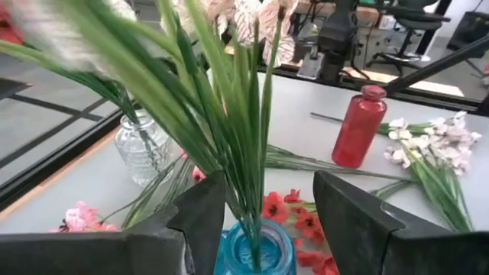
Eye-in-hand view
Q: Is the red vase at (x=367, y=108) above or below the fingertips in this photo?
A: Above
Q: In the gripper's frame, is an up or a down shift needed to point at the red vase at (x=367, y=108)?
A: Down
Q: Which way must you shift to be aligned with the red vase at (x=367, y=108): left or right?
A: Right
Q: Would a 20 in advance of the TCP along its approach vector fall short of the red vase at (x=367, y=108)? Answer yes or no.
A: No
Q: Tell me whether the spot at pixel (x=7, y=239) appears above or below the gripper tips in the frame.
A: Below
